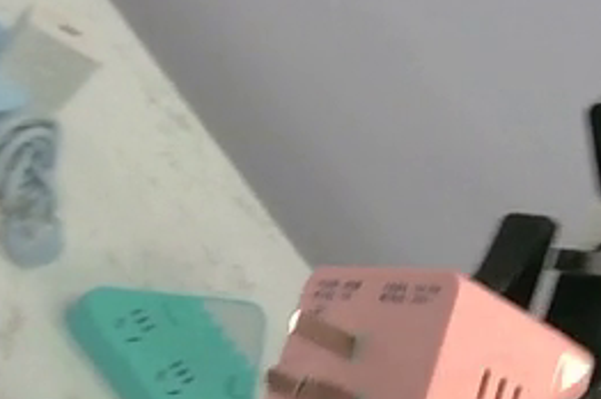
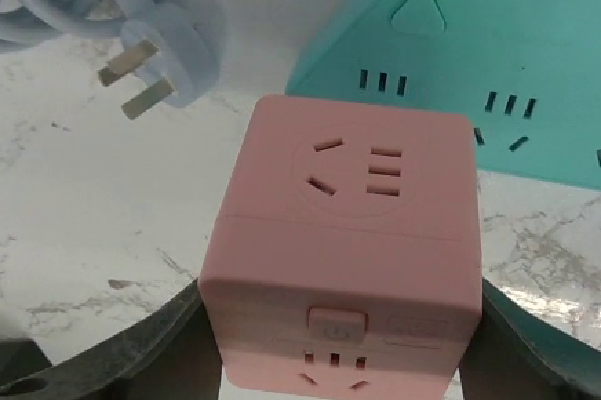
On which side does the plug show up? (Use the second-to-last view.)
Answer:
right
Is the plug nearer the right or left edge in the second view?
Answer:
left
